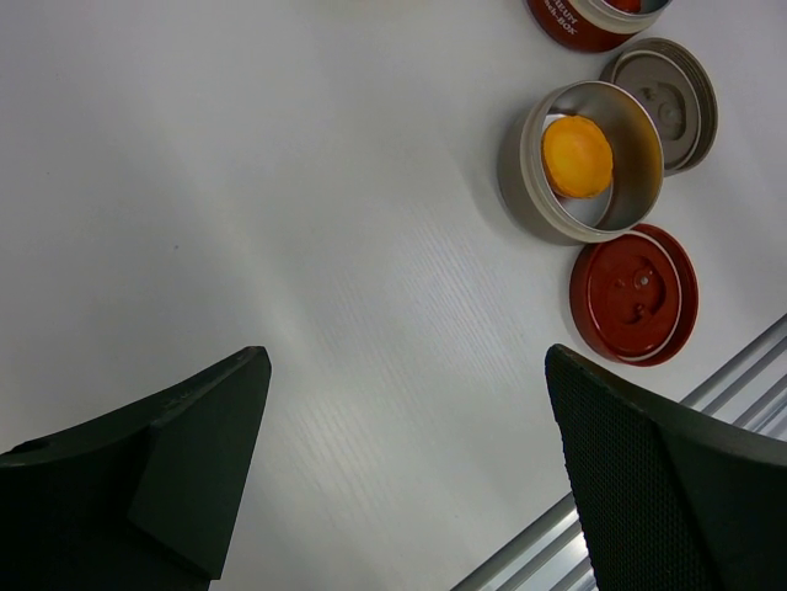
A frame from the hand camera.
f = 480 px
Query: To bring the red lid at pixel (635, 292) and the gripper together by moving only the red lid at pixel (635, 292), which way should it go in the camera view: right or left?
Result: left
Query: In a y-up frame laid over the photo, is the y component of the offset vector from the red lid at pixel (635, 292) toward the grey lid at pixel (657, 70) negative or positive?
Result: positive
